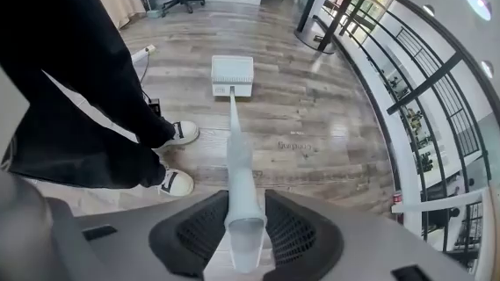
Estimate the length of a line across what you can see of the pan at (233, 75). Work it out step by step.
Physical size: about 23.4 cm
Opposite edges: (211, 76), (253, 76)
Size in the image = 253 - 211 = 42 px
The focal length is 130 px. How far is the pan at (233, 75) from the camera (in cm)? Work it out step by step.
Distance from the camera = focal length * physical size / size in the image = 130 * 23.4 / 42 = 72.4 cm
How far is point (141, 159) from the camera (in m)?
0.365
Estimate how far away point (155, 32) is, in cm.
105.2
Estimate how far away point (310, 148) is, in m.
0.727
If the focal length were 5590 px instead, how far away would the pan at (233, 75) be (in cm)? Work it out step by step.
Distance from the camera = focal length * physical size / size in the image = 5590 * 23.4 / 42 = 3114.4 cm
